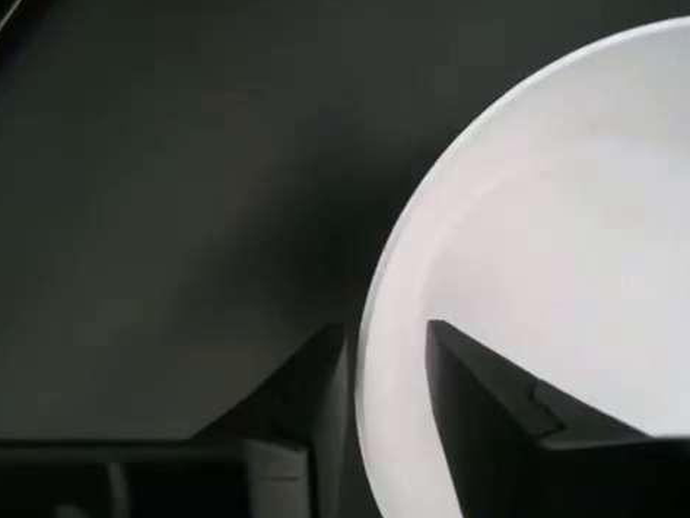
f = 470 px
[request] Which one is less deep in the scene, the point at <223, 480> or the point at <67, 180>?
A: the point at <67, 180> B: the point at <223, 480>
[reply] B
[request] How far does the camera sit from the point at <657, 429>?
A: 3.9 inches B: 9.3 inches C: 6.0 inches D: 2.5 inches
[reply] C
[request] Compute the depth of the point at <658, 423> in camera coordinates.
A: 23.2 inches B: 11.8 inches C: 45.4 inches D: 6.0 inches
[reply] D
[request] Could you check which is nearer to the camera, the point at <86, 399> or the point at <623, 143>?
A: the point at <623, 143> B: the point at <86, 399>
[reply] A
[request] Range to the point at <212, 134>?
A: 4.3 inches B: 6.3 inches C: 2.9 inches D: 9.2 inches
[reply] B
[request] How much distance lies between the point at <657, 429> and the point at <623, 143>, point to point?
A: 10.2 inches B: 3.7 inches C: 2.2 inches D: 6.1 inches
[reply] B
